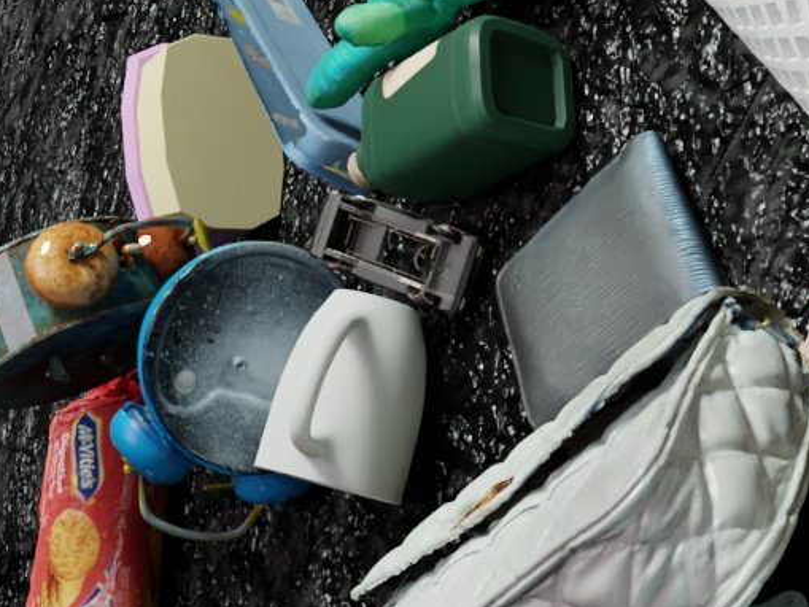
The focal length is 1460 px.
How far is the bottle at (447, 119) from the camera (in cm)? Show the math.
Edge pixels: (347, 167), (570, 59)
Actual size ≈ 11.9 cm
Apparent size = sqrt((570 - 347)^2 + (167 - 59)^2) = 248 px
Distance = focal length * actual size / apparent size = 1460 * 11.9 / 248 = 70.1 cm
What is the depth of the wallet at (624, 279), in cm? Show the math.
Edge pixels: (654, 132), (532, 425)
Actual size ≈ 13.2 cm
Apparent size = sqrt((654 - 532)^2 + (425 - 132)^2) = 317 px
Distance = focal length * actual size / apparent size = 1460 * 13.2 / 317 = 60.8 cm
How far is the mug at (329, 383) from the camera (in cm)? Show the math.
Edge pixels: (380, 295), (326, 487)
Actual size ≈ 9.3 cm
Apparent size = sqrt((380 - 326)^2 + (487 - 295)^2) = 199 px
Distance = focal length * actual size / apparent size = 1460 * 9.3 / 199 = 68.2 cm
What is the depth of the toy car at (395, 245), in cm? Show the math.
Edge pixels: (316, 224), (470, 278)
Actual size ≈ 8.0 cm
Apparent size = sqrt((470 - 316)^2 + (278 - 224)^2) = 163 px
Distance = focal length * actual size / apparent size = 1460 * 8.0 / 163 = 71.7 cm
